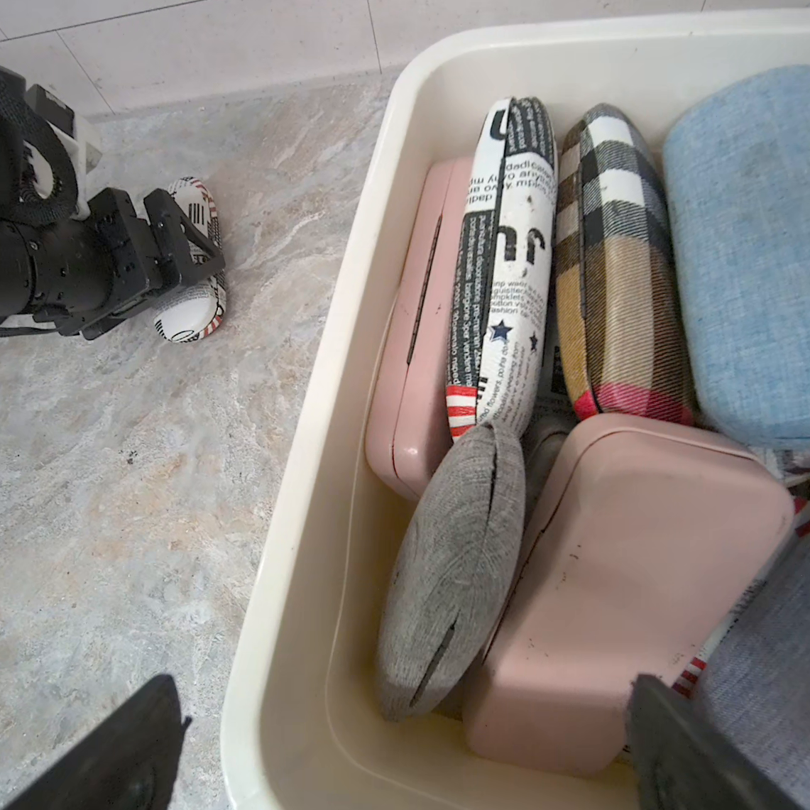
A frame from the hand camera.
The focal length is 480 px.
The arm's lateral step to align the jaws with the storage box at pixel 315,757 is 3.1 centimetres left.
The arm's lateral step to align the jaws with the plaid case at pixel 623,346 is 8.2 centimetres right.
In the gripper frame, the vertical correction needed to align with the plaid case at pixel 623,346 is 3.3 centimetres up.
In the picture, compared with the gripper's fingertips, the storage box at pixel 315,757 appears lower.
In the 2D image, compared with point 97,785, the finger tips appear higher.
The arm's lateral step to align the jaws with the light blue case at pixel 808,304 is 12.9 centimetres right.
